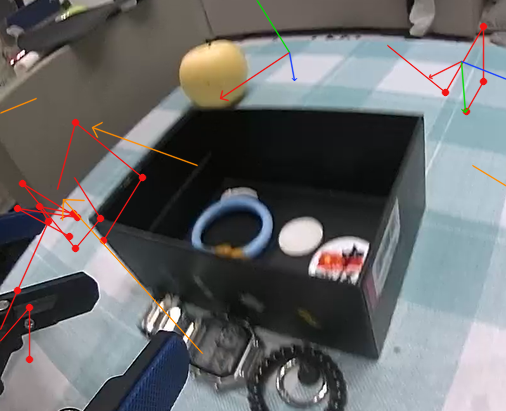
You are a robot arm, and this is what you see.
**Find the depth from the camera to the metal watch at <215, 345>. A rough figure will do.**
21 cm

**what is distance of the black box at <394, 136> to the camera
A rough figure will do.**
21 cm

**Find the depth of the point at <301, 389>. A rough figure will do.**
19 cm

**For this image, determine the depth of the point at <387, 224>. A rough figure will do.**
16 cm

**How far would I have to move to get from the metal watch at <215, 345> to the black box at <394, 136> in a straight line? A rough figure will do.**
16 cm

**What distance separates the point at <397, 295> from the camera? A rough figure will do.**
20 cm

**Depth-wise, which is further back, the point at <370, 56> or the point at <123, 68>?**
the point at <123, 68>

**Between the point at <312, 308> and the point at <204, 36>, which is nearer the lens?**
the point at <312, 308>

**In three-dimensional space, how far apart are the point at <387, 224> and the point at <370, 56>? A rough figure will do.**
34 cm

